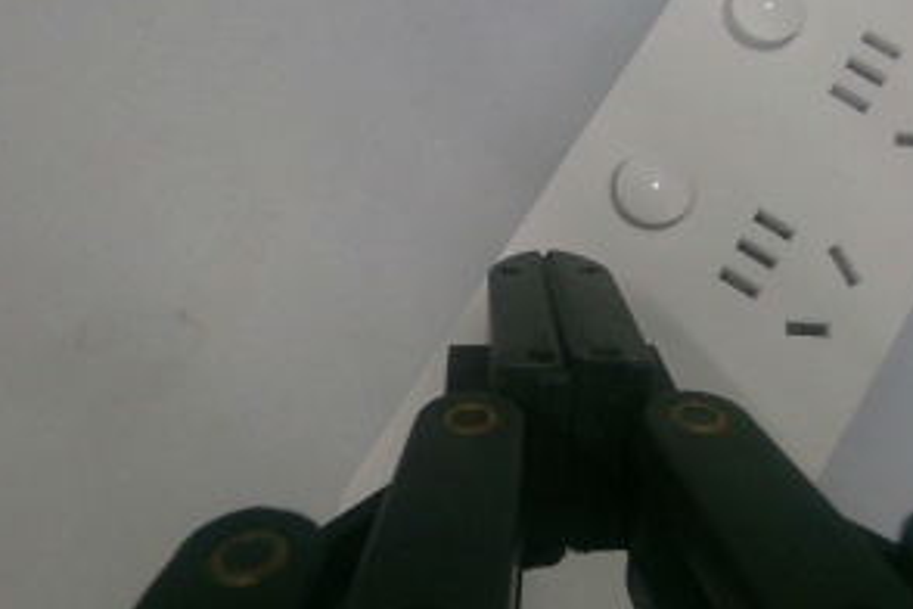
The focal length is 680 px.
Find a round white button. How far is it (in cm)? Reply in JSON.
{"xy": [653, 187], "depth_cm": 12.3}
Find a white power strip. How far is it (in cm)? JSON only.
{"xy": [808, 184], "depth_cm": 12.4}
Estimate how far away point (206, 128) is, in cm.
16.1
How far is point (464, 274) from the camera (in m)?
0.15
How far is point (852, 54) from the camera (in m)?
0.13
